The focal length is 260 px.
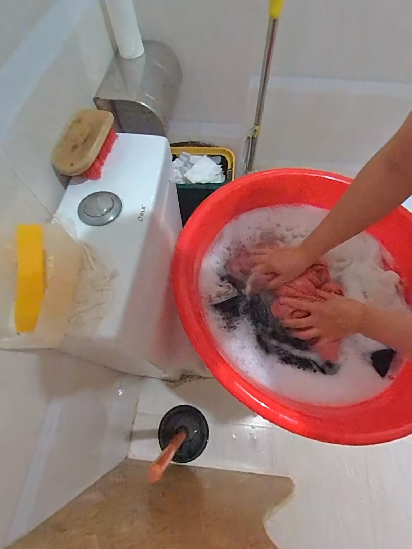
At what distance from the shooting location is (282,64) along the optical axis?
741mm

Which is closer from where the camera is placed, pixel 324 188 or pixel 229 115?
pixel 324 188

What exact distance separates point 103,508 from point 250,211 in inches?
26.03

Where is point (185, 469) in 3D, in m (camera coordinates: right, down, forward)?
(-0.062, 0.595, 0.781)

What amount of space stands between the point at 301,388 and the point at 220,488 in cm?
43.1

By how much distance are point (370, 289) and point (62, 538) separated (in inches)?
26.19

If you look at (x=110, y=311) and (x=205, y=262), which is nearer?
(x=110, y=311)

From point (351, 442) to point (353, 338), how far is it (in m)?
0.19

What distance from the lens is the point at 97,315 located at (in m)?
0.29

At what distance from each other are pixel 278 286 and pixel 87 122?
1.462ft

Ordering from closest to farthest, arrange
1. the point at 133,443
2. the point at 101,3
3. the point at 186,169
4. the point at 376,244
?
the point at 101,3 < the point at 376,244 < the point at 186,169 < the point at 133,443

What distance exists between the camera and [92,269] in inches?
12.00

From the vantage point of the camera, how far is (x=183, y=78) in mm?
570

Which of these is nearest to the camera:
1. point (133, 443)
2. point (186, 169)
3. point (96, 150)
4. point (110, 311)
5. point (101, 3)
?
point (110, 311)

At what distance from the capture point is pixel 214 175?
0.73m

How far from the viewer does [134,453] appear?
830 millimetres

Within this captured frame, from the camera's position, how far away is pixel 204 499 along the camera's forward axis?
1.885 ft

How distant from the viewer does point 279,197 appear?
0.61m

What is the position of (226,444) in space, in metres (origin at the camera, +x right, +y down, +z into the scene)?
(0.067, 0.555, 0.834)

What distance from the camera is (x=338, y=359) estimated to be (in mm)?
482

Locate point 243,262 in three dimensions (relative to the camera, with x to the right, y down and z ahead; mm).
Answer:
(84, -27, 576)

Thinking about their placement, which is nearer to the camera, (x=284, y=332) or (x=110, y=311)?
(x=110, y=311)

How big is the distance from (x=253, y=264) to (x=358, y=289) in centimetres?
22.3
